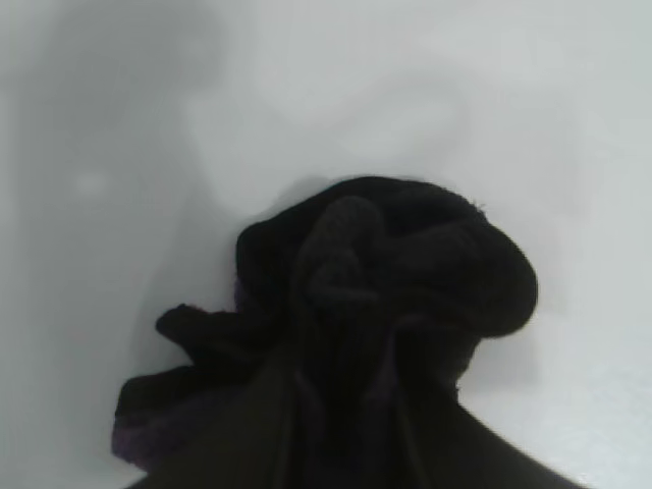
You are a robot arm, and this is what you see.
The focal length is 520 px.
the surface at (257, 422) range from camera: 0.080 metres
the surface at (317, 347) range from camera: 0.106 metres
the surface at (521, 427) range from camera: 0.148 metres
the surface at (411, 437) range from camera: 0.075 metres
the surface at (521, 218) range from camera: 0.155 metres
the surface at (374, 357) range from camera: 0.103 metres
